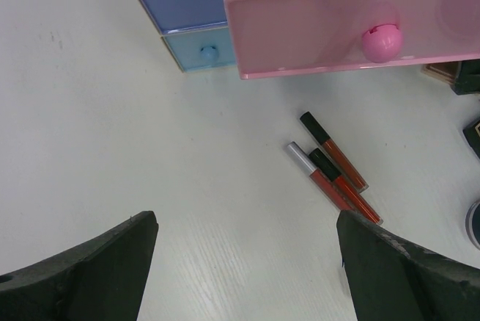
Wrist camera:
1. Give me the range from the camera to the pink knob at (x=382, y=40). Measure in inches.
5.8 in, roughly.
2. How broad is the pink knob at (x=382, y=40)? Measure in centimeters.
I'd say 1.9 cm.
